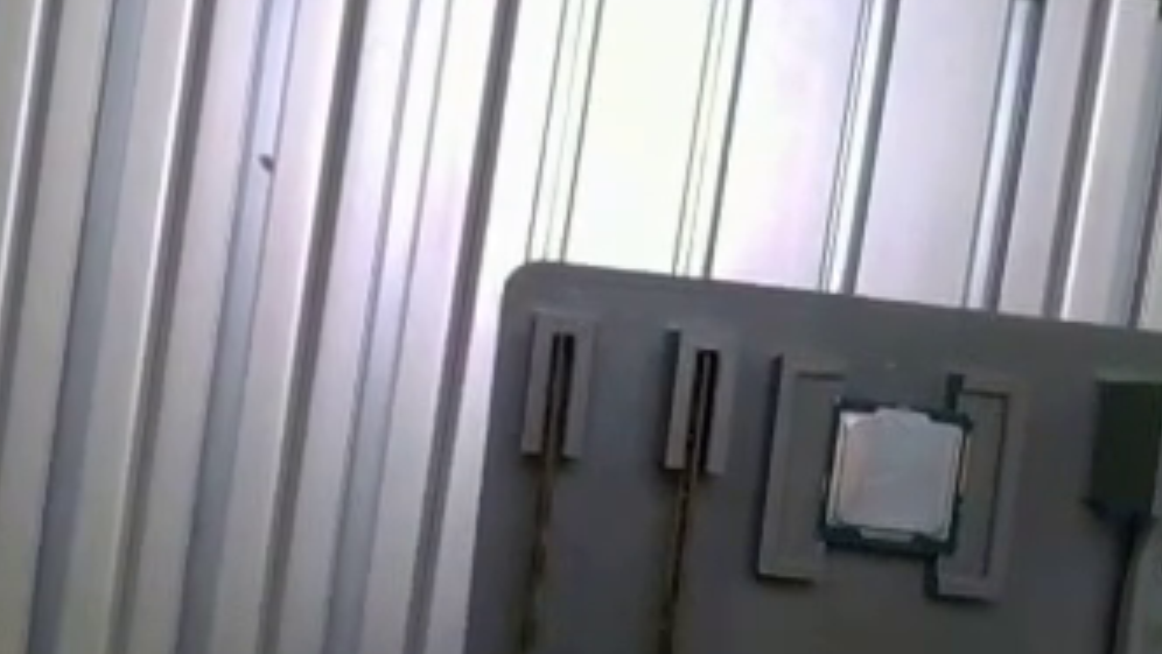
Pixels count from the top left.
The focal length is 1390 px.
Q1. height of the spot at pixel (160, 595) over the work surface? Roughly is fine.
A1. Its height is 0cm.

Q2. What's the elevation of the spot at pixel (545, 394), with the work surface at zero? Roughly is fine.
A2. It's 3cm up.

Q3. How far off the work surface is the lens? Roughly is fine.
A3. The camera is at 37cm.

